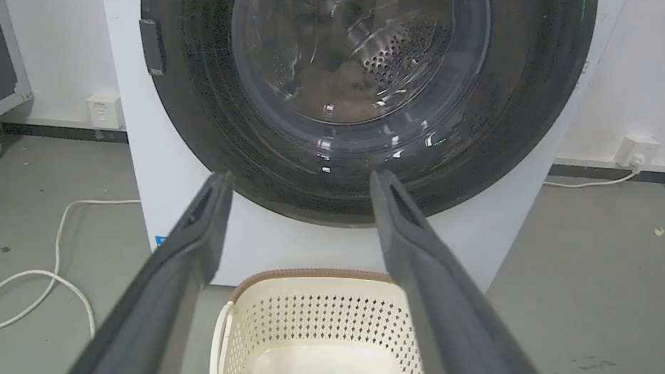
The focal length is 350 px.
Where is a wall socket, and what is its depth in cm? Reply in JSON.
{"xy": [638, 145], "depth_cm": 103.8}
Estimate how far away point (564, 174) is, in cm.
111.0
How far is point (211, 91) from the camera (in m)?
0.433
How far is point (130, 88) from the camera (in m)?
0.453
